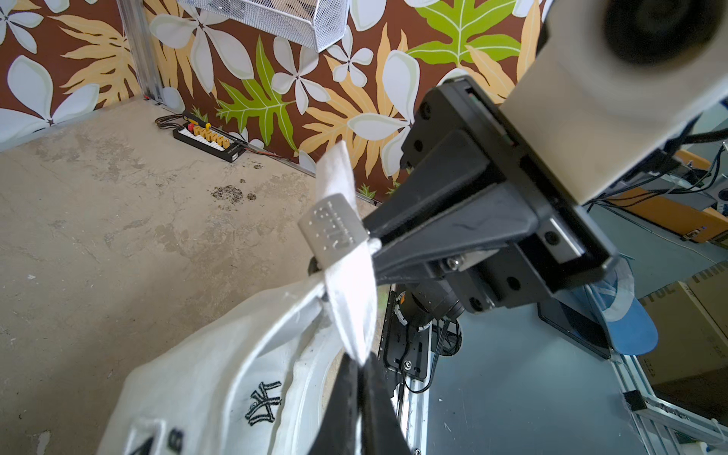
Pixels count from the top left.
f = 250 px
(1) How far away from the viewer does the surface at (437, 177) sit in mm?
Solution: It's about 99 millimetres away.
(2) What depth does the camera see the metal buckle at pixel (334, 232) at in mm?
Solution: Maybe 88 millimetres.
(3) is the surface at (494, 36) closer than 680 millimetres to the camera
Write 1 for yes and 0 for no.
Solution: 1
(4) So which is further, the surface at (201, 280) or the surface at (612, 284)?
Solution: I think the surface at (612, 284).
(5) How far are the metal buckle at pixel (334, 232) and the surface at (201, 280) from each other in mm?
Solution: ~395 millimetres
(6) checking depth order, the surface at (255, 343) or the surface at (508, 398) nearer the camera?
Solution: The surface at (255, 343) is closer.
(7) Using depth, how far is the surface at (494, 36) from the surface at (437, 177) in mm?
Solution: About 478 millimetres.
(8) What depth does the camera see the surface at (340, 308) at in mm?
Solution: It's roughly 83 millimetres from the lens.
